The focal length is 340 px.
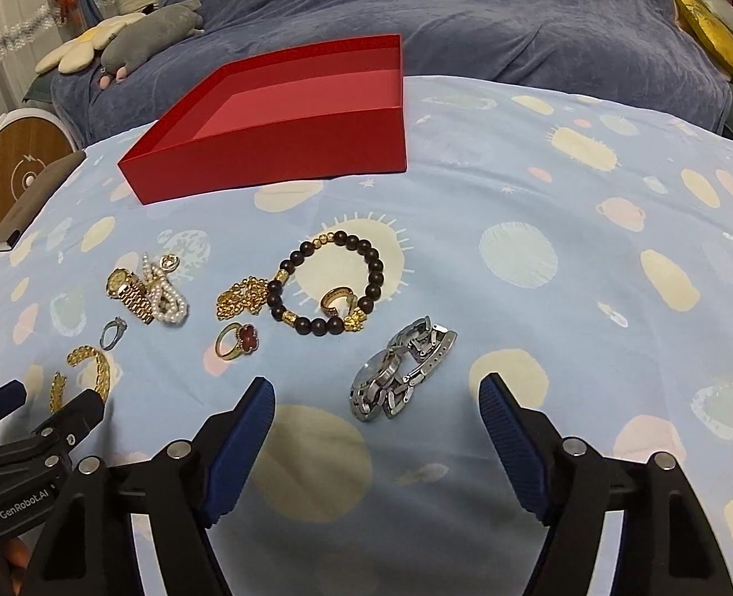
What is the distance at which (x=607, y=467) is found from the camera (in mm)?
60

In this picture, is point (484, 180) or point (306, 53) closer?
point (484, 180)

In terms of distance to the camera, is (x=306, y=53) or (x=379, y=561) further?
(x=306, y=53)

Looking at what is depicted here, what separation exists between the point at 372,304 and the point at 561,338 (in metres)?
0.094

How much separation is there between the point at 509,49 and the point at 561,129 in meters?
0.536

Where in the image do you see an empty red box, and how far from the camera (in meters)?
(284,142), 0.210 meters

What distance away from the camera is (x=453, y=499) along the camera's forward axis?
0.111m

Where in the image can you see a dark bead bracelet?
[340,282]

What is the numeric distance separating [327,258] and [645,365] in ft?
0.591

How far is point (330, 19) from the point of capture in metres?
0.642

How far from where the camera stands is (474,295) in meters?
0.165

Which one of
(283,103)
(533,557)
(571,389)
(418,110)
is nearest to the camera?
(533,557)

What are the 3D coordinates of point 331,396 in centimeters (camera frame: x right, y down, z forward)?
(-1.5, 4.3, 14.4)

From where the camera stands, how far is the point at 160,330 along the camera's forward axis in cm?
17.5

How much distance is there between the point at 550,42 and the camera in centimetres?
54.6

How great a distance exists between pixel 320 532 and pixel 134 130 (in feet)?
1.858

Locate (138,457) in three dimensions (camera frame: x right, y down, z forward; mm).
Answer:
(-115, 81, 131)

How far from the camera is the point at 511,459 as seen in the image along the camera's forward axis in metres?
0.084

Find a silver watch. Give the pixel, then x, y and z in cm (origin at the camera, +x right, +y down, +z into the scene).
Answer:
(402, 371), at (1.5, 3.2, 14.5)

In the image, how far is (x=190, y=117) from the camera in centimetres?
31.1
